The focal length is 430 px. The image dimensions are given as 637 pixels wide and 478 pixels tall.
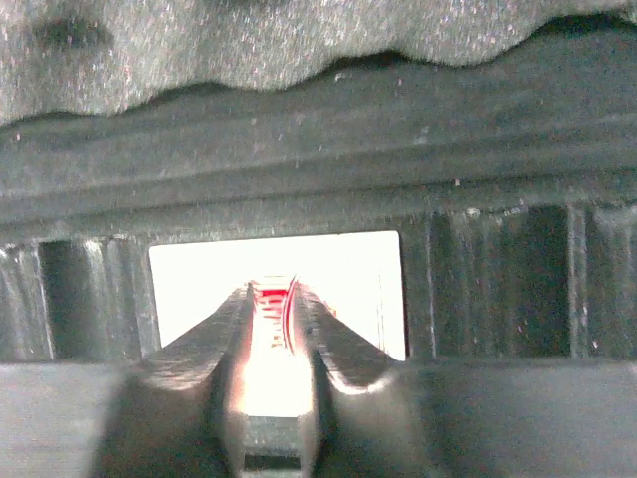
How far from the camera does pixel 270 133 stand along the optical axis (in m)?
0.107

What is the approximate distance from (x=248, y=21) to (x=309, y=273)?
0.257ft

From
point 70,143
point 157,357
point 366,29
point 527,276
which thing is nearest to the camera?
point 157,357

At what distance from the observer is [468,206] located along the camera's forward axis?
125 mm

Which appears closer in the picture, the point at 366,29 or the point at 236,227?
the point at 366,29

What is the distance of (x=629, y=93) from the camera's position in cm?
9.7

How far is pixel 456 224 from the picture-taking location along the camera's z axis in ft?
0.470

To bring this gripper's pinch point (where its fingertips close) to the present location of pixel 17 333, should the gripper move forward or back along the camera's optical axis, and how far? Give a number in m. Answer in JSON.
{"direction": "forward", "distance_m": 0.026}

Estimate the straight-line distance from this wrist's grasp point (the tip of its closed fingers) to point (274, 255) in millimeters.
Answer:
12

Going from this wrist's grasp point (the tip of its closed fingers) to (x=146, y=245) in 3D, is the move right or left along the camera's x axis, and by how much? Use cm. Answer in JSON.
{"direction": "left", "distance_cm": 4.8}

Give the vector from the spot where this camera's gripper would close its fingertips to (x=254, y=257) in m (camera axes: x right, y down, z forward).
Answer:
(-0.006, -0.012, 0.000)

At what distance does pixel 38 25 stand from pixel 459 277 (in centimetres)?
14.1

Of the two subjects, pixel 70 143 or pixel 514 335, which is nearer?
pixel 70 143

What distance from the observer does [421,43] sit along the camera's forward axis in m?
0.109

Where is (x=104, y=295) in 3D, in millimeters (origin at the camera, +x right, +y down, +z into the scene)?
(-87, 23, 168)

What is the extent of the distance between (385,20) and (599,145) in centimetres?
5.7

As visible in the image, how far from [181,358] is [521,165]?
92 mm

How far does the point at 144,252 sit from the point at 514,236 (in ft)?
0.418

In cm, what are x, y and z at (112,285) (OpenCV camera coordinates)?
(-8.2, 1.8, 16.5)

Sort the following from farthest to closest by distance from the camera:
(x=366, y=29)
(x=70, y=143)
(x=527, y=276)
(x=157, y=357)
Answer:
1. (x=527, y=276)
2. (x=70, y=143)
3. (x=366, y=29)
4. (x=157, y=357)

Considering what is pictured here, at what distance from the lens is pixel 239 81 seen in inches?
4.60

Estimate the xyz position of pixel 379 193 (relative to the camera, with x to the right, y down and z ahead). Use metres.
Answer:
(0.017, -0.013, 0.127)

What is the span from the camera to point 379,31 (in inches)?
4.00

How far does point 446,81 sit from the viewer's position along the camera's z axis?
0.360ft

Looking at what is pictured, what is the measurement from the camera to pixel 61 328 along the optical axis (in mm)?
168

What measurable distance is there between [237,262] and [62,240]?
0.071 metres

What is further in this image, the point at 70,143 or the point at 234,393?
the point at 70,143
